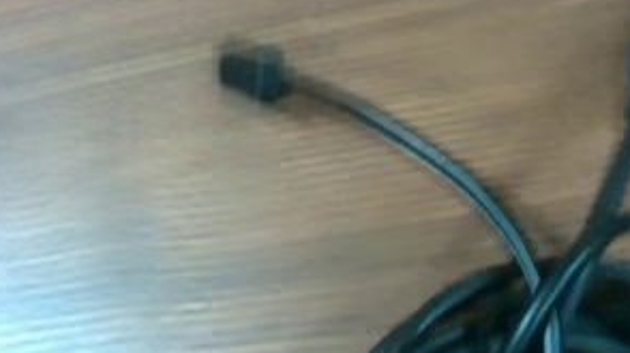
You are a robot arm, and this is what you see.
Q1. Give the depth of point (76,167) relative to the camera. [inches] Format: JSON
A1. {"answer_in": 6.0}

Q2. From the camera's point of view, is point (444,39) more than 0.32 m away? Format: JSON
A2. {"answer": false}

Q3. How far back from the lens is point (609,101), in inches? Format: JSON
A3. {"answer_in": 5.4}

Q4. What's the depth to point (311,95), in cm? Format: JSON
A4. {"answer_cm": 14.9}

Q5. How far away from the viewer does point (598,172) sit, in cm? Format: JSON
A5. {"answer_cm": 13.1}

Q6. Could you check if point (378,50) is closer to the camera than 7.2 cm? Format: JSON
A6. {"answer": false}

